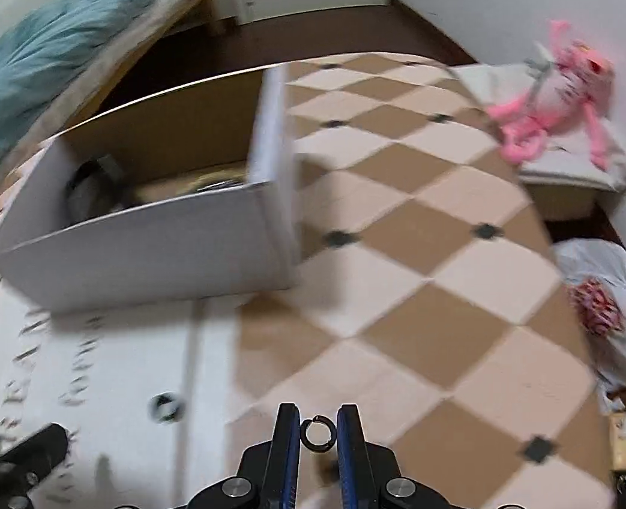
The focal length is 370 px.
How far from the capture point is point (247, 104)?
0.226 m

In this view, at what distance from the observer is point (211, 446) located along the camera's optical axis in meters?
0.142

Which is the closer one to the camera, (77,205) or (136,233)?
(136,233)

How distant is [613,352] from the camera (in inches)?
16.83

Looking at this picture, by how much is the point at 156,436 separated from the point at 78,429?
5.4cm

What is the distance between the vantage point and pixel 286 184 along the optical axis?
193mm

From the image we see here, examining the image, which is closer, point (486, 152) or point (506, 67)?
point (486, 152)

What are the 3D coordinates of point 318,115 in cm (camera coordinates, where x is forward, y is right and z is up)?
(28.9, 0.4, 11.5)

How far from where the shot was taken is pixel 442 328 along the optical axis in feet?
0.531

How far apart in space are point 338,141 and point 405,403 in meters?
0.188

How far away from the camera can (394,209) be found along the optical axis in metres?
0.212

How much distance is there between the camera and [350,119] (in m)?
0.279

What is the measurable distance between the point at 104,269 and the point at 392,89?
0.894 ft

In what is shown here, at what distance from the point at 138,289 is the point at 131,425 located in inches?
2.85

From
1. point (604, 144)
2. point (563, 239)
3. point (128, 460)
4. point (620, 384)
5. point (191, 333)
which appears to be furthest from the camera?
point (563, 239)

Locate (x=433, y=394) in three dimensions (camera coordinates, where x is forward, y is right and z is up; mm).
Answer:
(143, 52, -58)

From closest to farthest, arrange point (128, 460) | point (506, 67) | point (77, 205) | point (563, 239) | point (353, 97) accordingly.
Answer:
point (128, 460) < point (77, 205) < point (353, 97) < point (563, 239) < point (506, 67)

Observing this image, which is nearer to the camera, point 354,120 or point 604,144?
point 354,120

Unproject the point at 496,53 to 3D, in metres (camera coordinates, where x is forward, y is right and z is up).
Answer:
(0.982, 0.585, 0.693)

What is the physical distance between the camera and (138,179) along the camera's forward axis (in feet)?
0.870

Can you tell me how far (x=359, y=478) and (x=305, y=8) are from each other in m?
2.533

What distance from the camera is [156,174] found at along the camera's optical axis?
26.4cm

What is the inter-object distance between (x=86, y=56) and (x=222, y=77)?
2.361 ft
